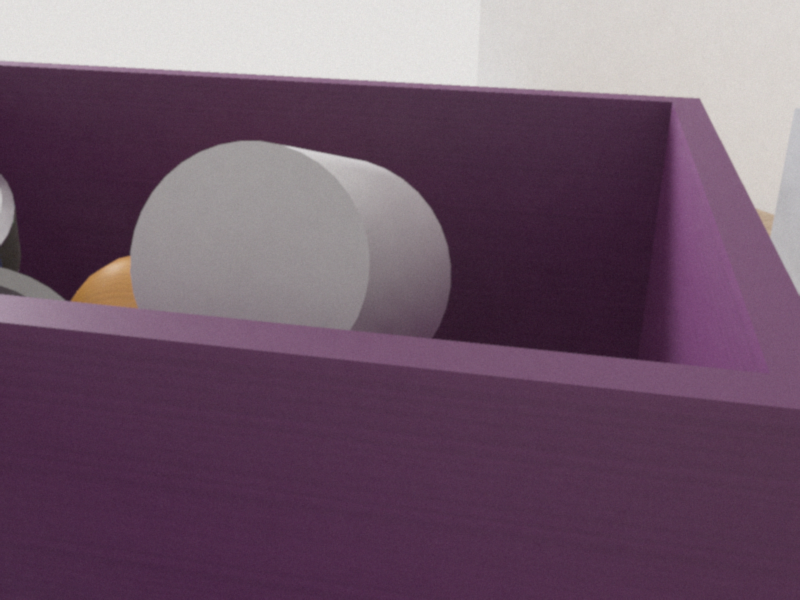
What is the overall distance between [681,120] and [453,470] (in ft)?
0.724

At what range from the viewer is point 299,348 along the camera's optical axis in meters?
0.161

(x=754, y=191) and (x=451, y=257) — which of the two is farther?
(x=754, y=191)

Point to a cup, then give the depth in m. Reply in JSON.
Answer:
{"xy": [291, 243], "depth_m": 0.223}

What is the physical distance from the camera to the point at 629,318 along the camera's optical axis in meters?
0.408

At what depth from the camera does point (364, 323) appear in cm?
23.1

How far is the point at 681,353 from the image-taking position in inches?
10.59

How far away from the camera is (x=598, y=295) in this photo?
0.406m

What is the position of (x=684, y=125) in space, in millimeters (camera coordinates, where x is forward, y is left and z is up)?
(329, -102, 63)

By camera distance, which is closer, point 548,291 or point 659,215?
point 659,215

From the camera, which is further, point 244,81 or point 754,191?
point 754,191

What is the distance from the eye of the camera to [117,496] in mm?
179

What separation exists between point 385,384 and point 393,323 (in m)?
0.104

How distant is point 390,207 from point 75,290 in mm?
256

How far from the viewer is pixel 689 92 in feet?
13.392

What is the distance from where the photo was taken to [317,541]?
0.174 meters

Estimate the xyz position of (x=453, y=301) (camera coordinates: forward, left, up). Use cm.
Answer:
(42.1, -2.5, -0.1)

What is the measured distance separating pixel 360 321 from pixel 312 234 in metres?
0.024
